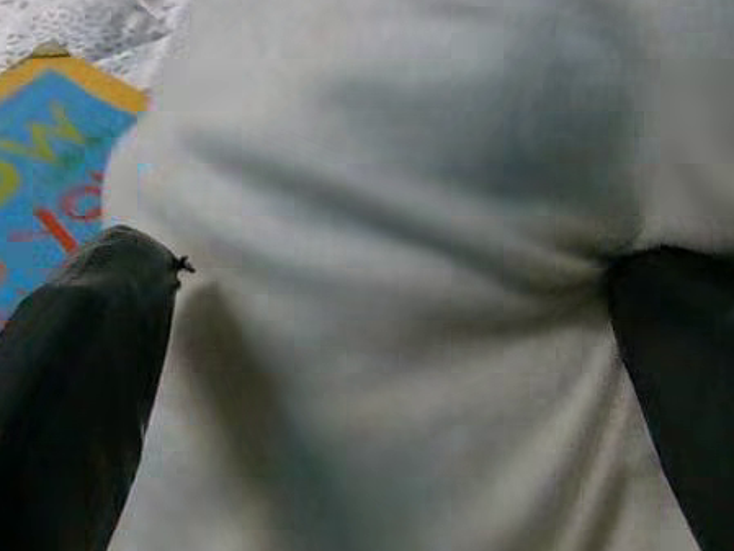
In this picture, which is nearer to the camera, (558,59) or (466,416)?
(558,59)

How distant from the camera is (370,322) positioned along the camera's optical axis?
0.098 m

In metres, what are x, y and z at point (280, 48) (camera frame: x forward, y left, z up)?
(0.101, 0.013, 0.035)

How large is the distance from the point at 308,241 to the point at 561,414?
4.5cm

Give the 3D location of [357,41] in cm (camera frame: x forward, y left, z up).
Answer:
(8.9, 0.1, 3.2)

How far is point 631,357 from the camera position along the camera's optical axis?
0.094 metres

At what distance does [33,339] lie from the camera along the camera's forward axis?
0.216ft

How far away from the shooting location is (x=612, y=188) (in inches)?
3.48

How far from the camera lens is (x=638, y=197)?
0.089 m

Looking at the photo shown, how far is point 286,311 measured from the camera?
0.330ft

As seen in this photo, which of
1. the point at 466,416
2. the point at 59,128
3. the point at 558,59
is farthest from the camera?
the point at 59,128

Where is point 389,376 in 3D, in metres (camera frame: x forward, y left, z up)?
(0.100, -0.003, -0.015)

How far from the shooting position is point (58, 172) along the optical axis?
0.862ft

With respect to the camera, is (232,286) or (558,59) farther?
(232,286)

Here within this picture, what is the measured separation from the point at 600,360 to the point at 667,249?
1.9cm

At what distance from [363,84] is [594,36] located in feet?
0.095

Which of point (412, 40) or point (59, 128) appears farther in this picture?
point (59, 128)

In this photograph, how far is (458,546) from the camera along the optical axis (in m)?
0.099

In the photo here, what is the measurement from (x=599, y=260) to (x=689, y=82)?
27 mm

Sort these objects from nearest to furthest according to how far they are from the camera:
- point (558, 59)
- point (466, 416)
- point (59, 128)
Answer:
point (558, 59) → point (466, 416) → point (59, 128)

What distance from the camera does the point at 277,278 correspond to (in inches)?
3.96

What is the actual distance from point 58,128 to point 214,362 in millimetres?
221

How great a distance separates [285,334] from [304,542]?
32 mm
